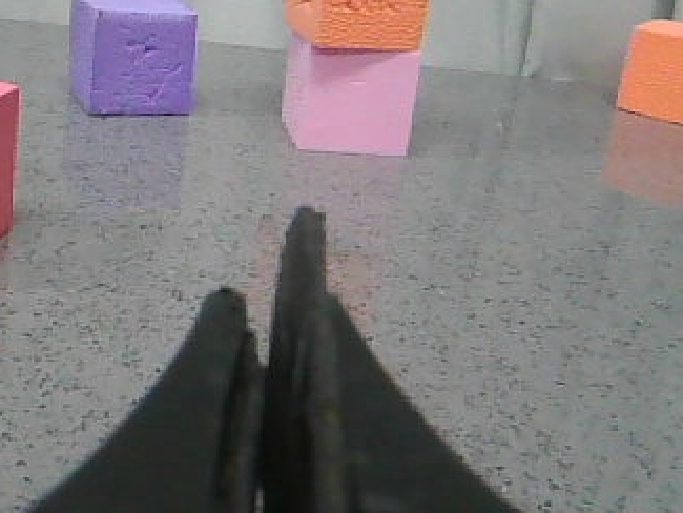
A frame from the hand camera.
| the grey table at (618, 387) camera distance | 14 in |
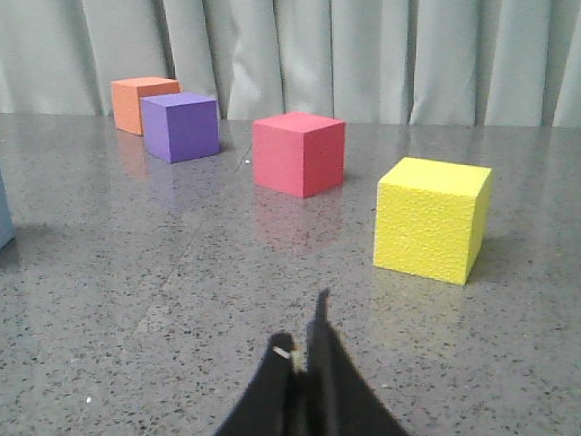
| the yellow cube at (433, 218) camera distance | 13 in |
